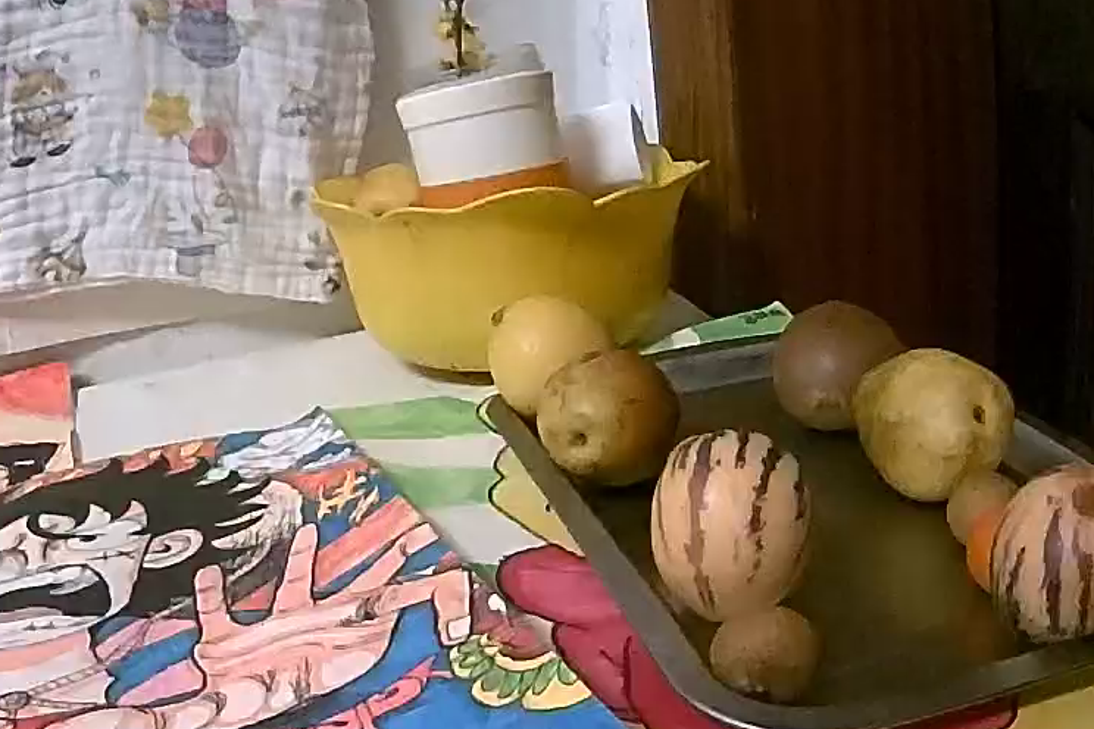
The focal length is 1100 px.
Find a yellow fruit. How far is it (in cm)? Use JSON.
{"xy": [537, 329], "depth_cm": 45.6}
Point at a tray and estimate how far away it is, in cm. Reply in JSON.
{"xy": [913, 648], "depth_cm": 28.7}
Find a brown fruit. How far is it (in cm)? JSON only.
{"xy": [831, 344], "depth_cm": 42.5}
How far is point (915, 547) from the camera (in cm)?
34.2
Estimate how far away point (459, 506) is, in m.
0.415
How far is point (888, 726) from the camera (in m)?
0.240
